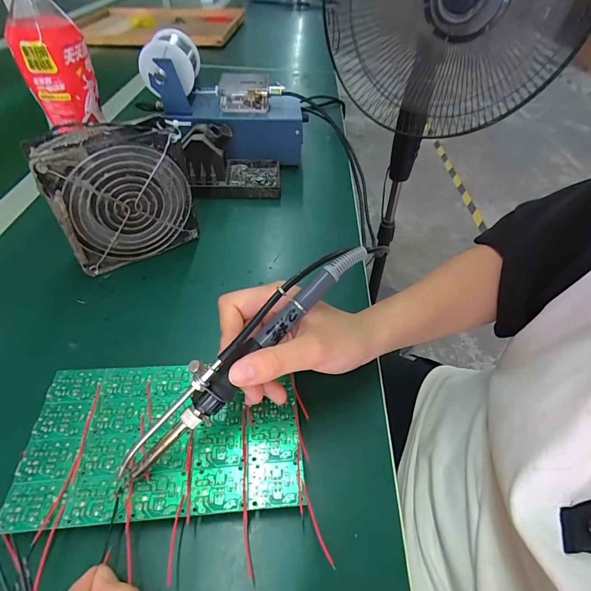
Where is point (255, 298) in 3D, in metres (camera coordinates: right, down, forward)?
(-0.026, 0.002, 0.237)

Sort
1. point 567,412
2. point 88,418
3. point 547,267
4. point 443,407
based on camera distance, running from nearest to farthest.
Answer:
point 567,412 < point 88,418 < point 547,267 < point 443,407

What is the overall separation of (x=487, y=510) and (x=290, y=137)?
1.529 feet

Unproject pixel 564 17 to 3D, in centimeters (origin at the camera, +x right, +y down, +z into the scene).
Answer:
(43.3, -44.9, 57.7)

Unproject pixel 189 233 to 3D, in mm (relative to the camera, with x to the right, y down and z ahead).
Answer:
(-115, -68, 390)

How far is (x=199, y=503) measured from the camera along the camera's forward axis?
0.21 metres

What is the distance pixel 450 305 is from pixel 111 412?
26.8 cm

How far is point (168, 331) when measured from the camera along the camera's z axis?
31.5cm

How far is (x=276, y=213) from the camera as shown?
17.81 inches

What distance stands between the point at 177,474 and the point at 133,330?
0.447 feet

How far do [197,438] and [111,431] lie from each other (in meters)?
0.06

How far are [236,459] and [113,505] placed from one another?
7.4 centimetres

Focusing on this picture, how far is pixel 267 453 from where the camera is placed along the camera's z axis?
0.23 meters

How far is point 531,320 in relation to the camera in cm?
29.7

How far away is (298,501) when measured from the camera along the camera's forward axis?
0.702 feet

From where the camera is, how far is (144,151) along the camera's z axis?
30.8 centimetres

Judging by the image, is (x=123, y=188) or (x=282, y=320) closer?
(x=282, y=320)

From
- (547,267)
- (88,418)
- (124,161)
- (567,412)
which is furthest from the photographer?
(124,161)

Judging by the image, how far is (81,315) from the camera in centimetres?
31.7

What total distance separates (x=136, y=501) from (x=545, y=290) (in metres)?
0.32

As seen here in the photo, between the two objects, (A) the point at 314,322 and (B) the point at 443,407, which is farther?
(B) the point at 443,407

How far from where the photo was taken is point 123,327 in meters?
0.31
